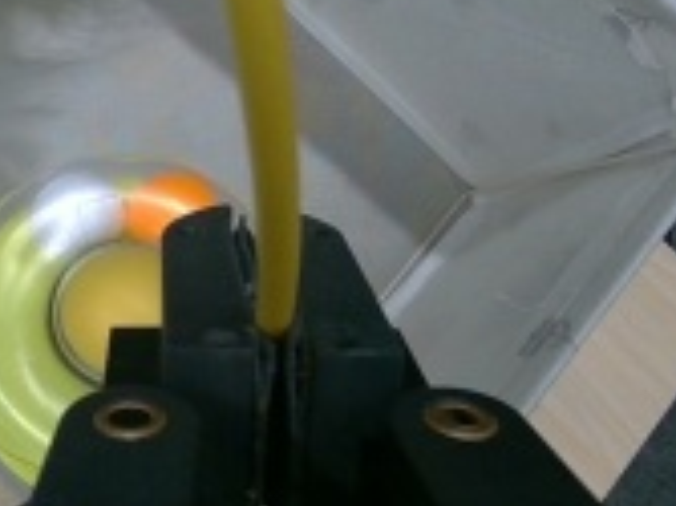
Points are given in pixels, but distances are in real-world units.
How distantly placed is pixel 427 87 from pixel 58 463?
0.43 meters

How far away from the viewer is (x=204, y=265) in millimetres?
103

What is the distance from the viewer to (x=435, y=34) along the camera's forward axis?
0.44m

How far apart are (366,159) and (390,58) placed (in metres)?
0.06

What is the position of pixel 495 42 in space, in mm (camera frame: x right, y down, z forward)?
(69, -96, 418)

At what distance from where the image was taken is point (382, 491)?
0.08m

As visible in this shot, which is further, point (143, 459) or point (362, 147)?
point (362, 147)

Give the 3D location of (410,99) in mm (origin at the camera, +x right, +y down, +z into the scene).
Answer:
(37, -85, 497)

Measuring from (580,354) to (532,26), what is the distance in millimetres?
206

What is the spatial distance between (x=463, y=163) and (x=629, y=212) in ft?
0.55

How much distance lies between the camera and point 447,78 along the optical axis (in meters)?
0.46

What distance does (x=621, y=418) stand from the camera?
0.53 meters

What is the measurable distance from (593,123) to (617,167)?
29 mm

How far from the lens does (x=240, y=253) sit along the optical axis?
114 millimetres

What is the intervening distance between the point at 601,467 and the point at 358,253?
0.18 m

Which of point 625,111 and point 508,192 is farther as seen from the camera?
point 508,192

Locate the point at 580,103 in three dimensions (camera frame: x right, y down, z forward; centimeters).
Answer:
(10.3, -6.6, 40.8)

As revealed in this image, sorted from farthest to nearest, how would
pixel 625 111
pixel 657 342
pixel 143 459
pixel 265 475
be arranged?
pixel 657 342
pixel 625 111
pixel 265 475
pixel 143 459

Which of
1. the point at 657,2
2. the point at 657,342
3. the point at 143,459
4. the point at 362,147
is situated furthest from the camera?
the point at 657,342

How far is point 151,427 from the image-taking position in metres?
0.07

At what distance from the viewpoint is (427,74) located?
0.47 metres

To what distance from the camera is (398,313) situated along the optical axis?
19.10 inches

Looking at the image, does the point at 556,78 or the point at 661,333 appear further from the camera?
the point at 661,333
